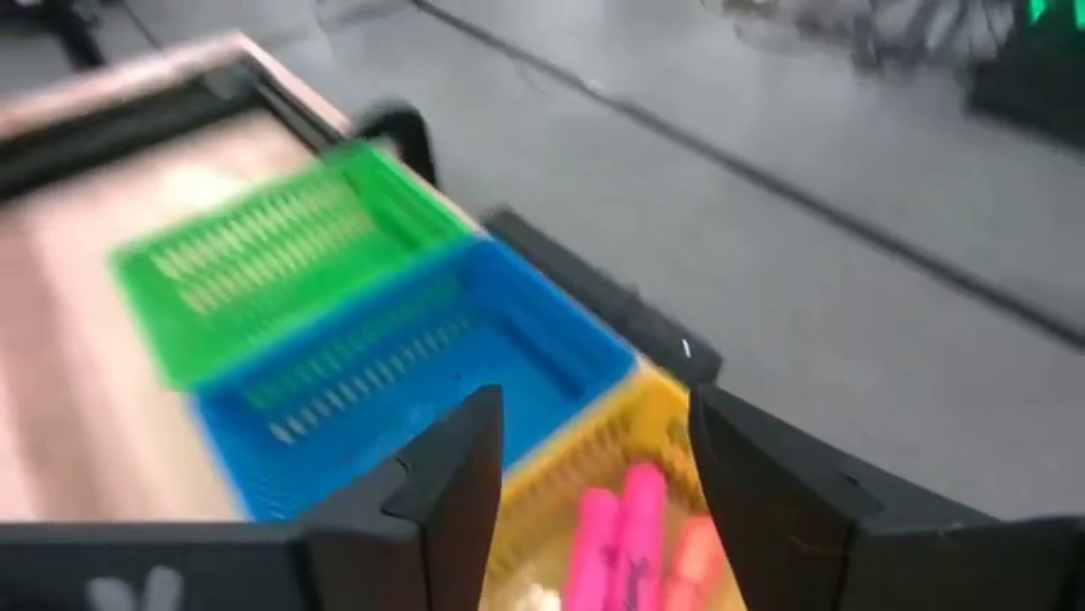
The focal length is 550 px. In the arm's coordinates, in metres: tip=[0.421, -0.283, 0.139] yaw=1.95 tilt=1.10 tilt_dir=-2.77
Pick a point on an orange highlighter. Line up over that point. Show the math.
Orange highlighter: pixel (699, 559)
Where the gripper would land: (568, 589)
Error right in the picture ~ 0.052 m
Error up in the picture ~ 0.012 m
Picture right, in the arm's axes = (cos(yaw), sin(yaw)) = (cos(1.95), sin(1.95)) = (-0.370, 0.929)
Picture up, in the arm's axes = (-sin(yaw), cos(yaw)) = (-0.929, -0.370)
Move = error right * picture right + error up * picture up = 0.052 * (-0.370, 0.929) + 0.012 * (-0.929, -0.370) = (-0.030, 0.044) m
Goal = tip + move = (0.421, -0.283) + (-0.030, 0.044) = (0.391, -0.239) m
Distance to move = sqrt((-0.030)**2 + 0.044**2) = 0.053 m
Lined up before moving (within 0.02 m)? 0.053 >= 0.02, so no
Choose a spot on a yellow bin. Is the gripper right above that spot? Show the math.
Yellow bin: pixel (631, 430)
Where the gripper would land: (568, 589)
Error right in the picture ~ 0.028 m
Error up in the picture ~ 0.059 m
Picture right, in the arm's axes = (cos(yaw), sin(yaw)) = (cos(1.95), sin(1.95)) = (-0.370, 0.929)
Picture up, in the arm's axes = (-sin(yaw), cos(yaw)) = (-0.929, -0.370)
Move = error right * picture right + error up * picture up = 0.028 * (-0.370, 0.929) + 0.059 * (-0.929, -0.370) = (-0.065, 0.004) m
Goal = tip + move = (0.421, -0.283) + (-0.065, 0.004) = (0.356, -0.279) m
Distance to move = sqrt((-0.065)**2 + 0.004**2) = 0.065 m
Lined up (within 0.02 m)? 0.065 >= 0.02, so no
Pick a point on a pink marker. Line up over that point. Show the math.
Pink marker: pixel (638, 562)
Where the gripper would land: (568, 589)
Error right in the picture ~ 0.027 m
Error up in the picture ~ 0.010 m
Picture right, in the arm's axes = (cos(yaw), sin(yaw)) = (cos(1.95), sin(1.95)) = (-0.370, 0.929)
Picture up, in the arm's axes = (-sin(yaw), cos(yaw)) = (-0.929, -0.370)
Move = error right * picture right + error up * picture up = 0.027 * (-0.370, 0.929) + 0.010 * (-0.929, -0.370) = (-0.019, 0.021) m
Goal = tip + move = (0.421, -0.283) + (-0.019, 0.021) = (0.402, -0.262) m
Distance to move = sqrt((-0.019)**2 + 0.021**2) = 0.028 m
Lined up before moving (within 0.02 m)? 0.028 >= 0.02, so no
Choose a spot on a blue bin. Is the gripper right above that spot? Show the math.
Blue bin: pixel (468, 325)
Where the gripper would land: (568, 589)
Error right in the picture ~ -0.051 m
Error up in the picture ~ 0.140 m
Picture right, in the arm's axes = (cos(yaw), sin(yaw)) = (cos(1.95), sin(1.95)) = (-0.370, 0.929)
Picture up, in the arm's axes = (-sin(yaw), cos(yaw)) = (-0.929, -0.370)
Move = error right * picture right + error up * picture up = -0.051 * (-0.370, 0.929) + 0.140 * (-0.929, -0.370) = (-0.111, -0.099) m
Goal = tip + move = (0.421, -0.283) + (-0.111, -0.099) = (0.310, -0.382) m
Distance to move = sqrt((-0.111)**2 + (-0.099)**2) = 0.149 m
Lined up (within 0.02 m)? 0.149 >= 0.02, so no
